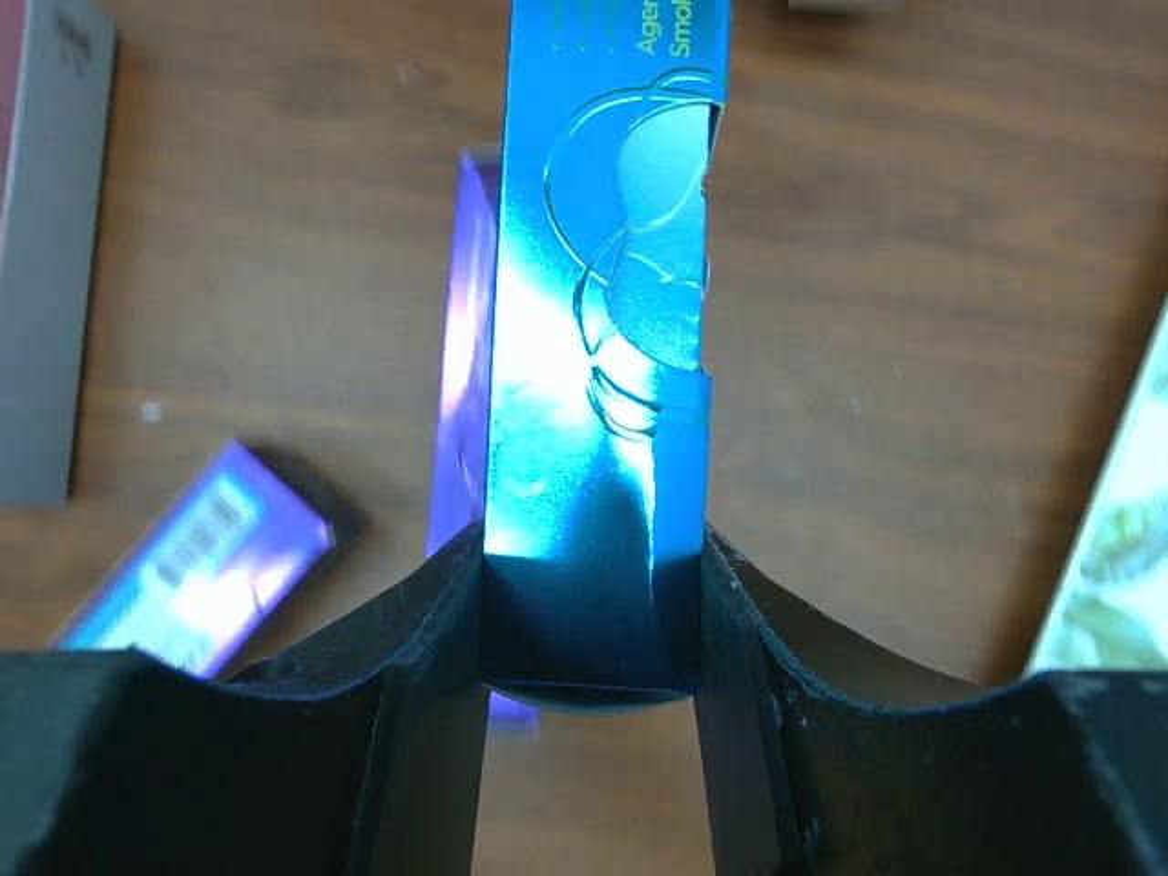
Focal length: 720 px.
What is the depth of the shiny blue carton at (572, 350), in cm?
12.2
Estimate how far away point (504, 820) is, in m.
0.271
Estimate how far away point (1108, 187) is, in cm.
28.4
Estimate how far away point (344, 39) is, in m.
0.290
